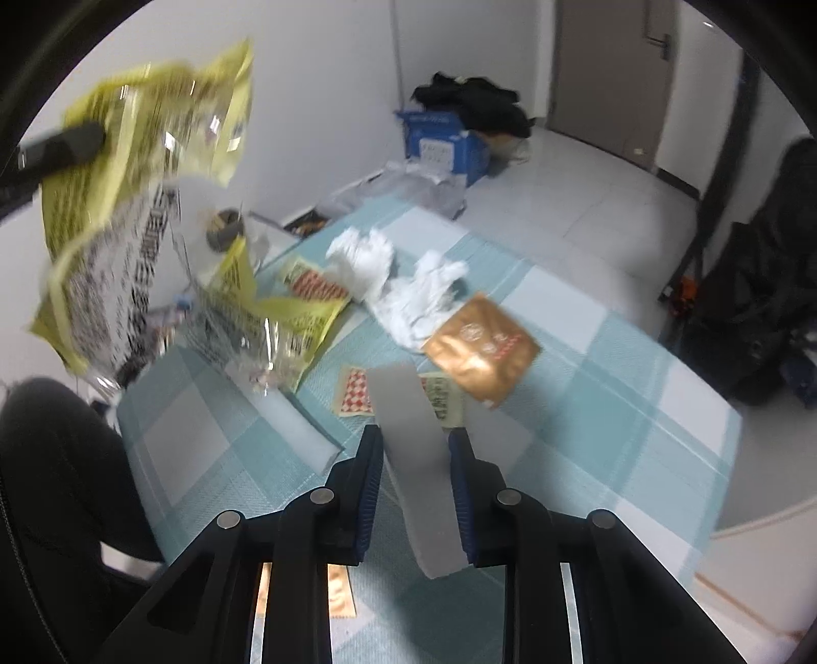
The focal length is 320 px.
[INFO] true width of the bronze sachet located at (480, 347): 6.0 cm
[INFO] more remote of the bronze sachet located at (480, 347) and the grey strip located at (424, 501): The bronze sachet
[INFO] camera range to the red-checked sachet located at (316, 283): 24.4 cm
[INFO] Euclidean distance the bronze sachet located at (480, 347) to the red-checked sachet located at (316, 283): 14.1 cm
